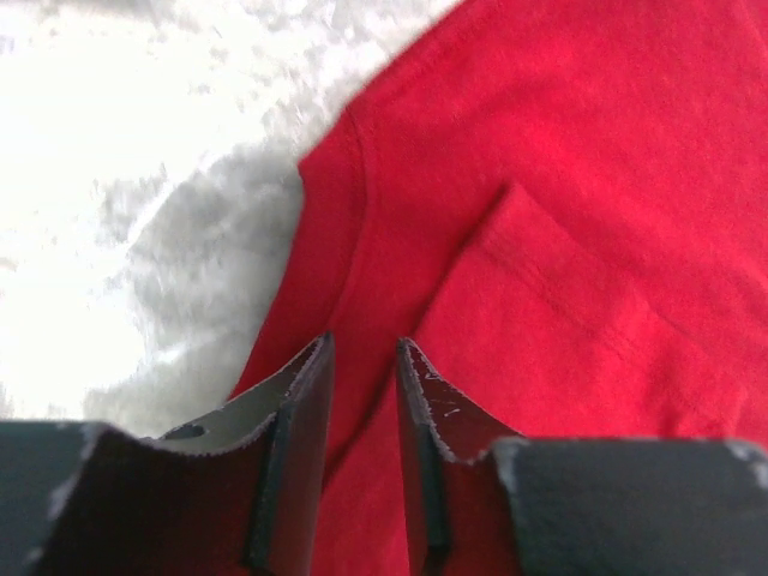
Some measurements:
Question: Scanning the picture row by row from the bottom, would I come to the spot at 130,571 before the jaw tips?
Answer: Yes.

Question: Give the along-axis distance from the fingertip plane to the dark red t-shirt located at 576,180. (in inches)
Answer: 2.7 in.

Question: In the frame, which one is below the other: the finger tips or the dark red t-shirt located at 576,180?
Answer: The finger tips.

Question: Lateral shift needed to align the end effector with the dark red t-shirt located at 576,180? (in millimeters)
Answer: 81 mm right.

